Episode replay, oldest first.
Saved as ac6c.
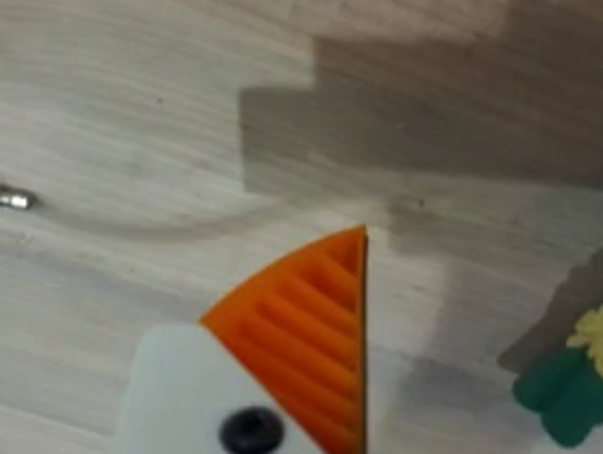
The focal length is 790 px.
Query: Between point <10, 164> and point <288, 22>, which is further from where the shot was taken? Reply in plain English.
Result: Point <10, 164> is more distant.
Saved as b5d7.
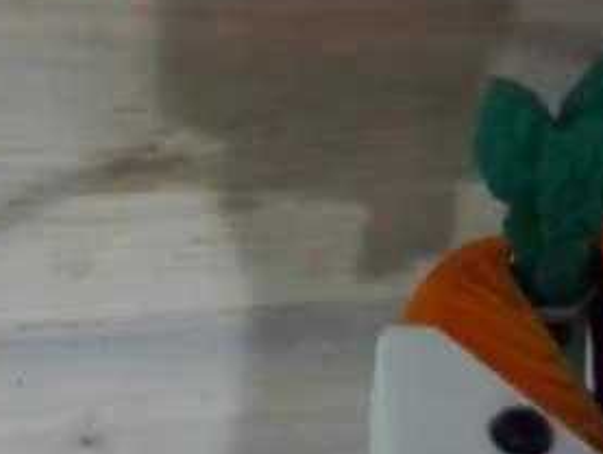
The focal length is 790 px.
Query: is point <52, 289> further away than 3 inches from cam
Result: yes
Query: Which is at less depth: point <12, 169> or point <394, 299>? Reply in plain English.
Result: It looks like point <12, 169> is nearer.
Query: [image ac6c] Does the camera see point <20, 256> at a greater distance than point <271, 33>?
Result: yes
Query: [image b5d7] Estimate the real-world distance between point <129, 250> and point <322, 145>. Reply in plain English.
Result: roughly 2.3 inches
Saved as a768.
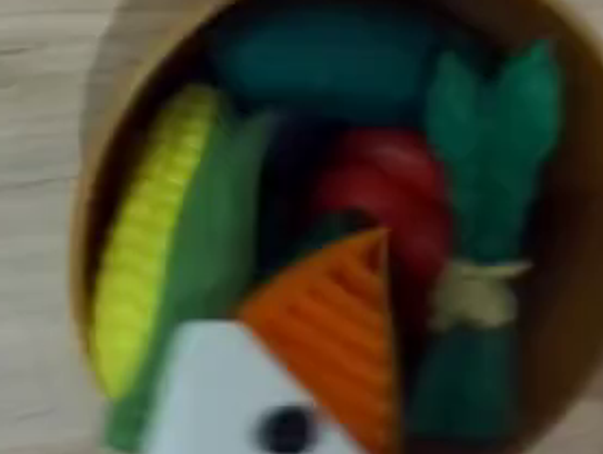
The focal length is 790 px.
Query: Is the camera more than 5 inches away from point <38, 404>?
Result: yes
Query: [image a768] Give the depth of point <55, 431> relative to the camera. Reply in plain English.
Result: 10.9 inches from the camera.
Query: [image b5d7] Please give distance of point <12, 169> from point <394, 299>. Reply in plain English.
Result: roughly 4.4 inches
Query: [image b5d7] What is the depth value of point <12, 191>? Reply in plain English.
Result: Around 7.6 inches.
